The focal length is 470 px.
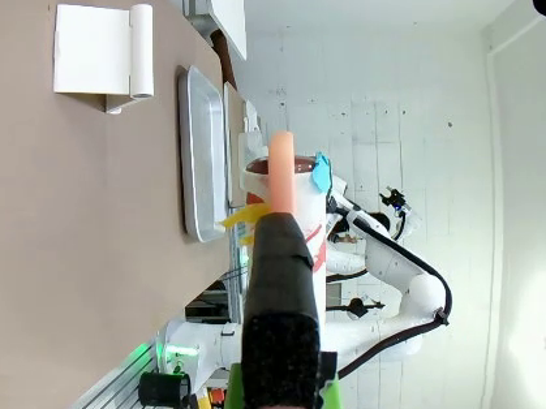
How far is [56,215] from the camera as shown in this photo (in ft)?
1.503

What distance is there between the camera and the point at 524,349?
9.892 feet

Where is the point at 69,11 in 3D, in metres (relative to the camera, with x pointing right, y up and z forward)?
(-0.219, 0.217, 0.459)

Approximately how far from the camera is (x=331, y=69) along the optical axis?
3.736 meters

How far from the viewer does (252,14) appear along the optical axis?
367.1cm

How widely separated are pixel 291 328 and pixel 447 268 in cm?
384.8

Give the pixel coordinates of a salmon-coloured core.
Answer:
(280, 177)

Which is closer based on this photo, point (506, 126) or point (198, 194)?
point (198, 194)

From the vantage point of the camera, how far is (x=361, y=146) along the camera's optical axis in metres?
3.735

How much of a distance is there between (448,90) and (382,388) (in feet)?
8.339

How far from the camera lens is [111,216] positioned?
0.588 m

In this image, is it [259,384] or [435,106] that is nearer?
[259,384]

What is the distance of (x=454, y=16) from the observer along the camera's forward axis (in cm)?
330.1

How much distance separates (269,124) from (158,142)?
3.133m

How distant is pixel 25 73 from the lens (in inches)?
15.79

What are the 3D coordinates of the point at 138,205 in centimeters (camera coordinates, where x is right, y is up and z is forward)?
(-19.9, 0.0, 68.6)

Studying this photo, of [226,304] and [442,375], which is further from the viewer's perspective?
[442,375]

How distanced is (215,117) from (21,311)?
843 mm
